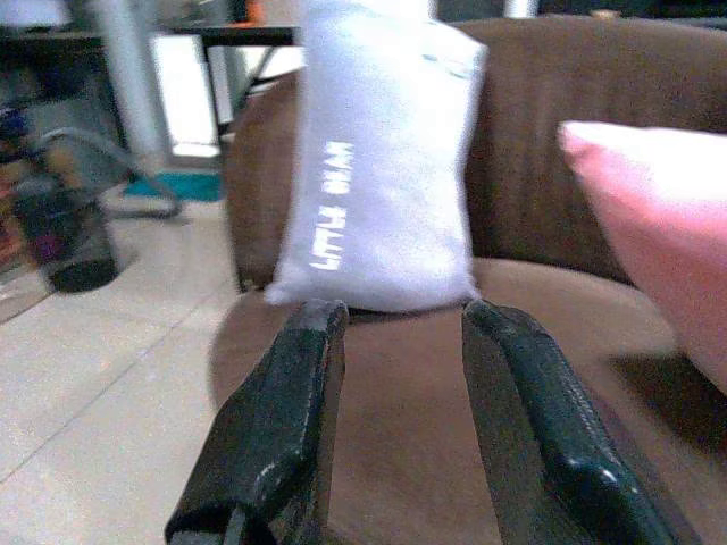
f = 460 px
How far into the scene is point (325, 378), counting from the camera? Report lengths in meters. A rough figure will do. 0.07
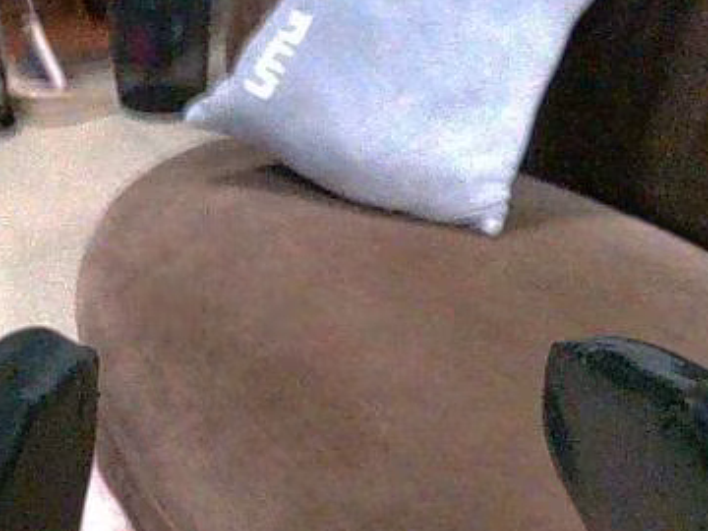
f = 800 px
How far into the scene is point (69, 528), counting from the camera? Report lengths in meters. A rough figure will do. 0.09
